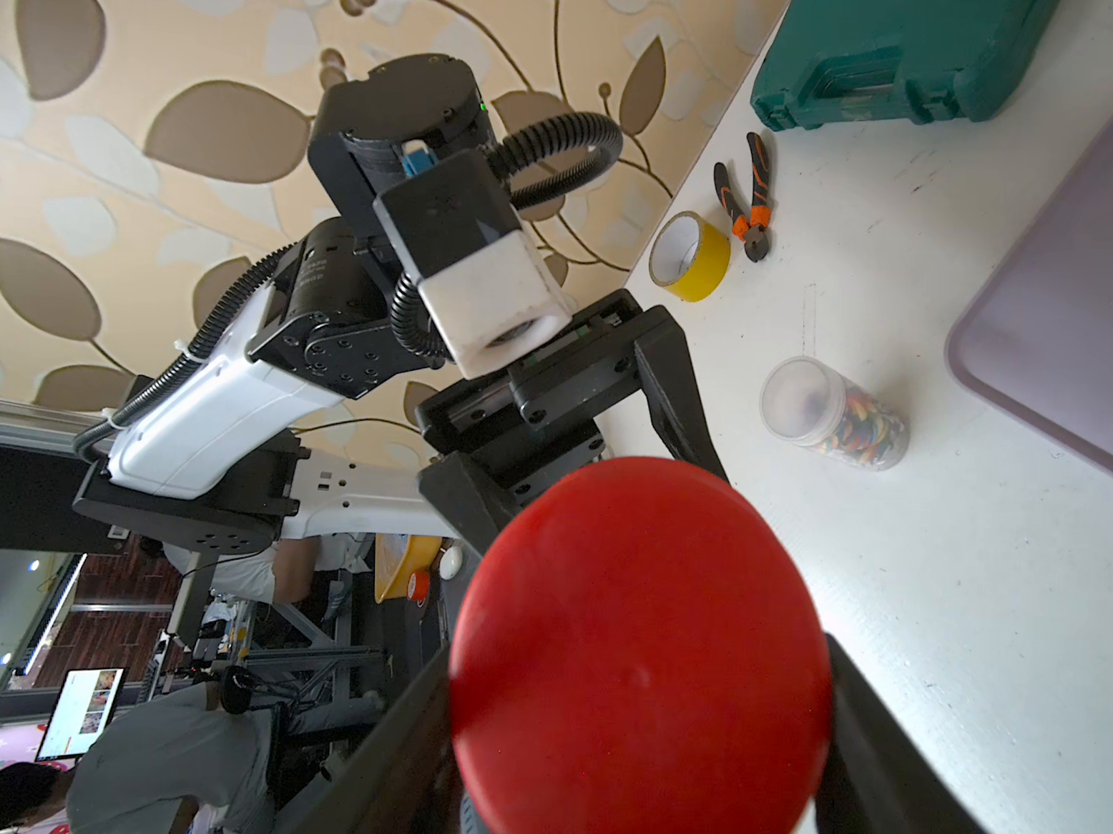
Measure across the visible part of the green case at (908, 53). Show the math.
Real size ≈ 23.4 cm
Opposite edges: (767, 53), (1032, 53)
Size in pixels = 1032 - 767 = 265 px
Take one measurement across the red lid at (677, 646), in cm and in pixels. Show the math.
Real size ≈ 6.7 cm
Opposite edges: (452, 646), (825, 646)
Size in pixels = 825 - 452 = 373 px
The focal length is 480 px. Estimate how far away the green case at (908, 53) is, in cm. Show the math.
Distance = focal length * real size / size in pixels = 480 * 23.4 / 265 = 42.4 cm
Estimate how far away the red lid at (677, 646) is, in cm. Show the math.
Distance = focal length * real size / size in pixels = 480 * 6.7 / 373 = 8.6 cm
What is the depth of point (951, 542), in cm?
33.3
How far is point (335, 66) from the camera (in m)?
0.530
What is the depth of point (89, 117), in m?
0.483
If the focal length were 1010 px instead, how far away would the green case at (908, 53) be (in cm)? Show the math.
Distance = focal length * real size / size in pixels = 1010 * 23.4 / 265 = 89.2 cm
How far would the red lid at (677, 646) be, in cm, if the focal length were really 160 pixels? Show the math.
Distance = focal length * real size / size in pixels = 160 * 6.7 / 373 = 2.9 cm
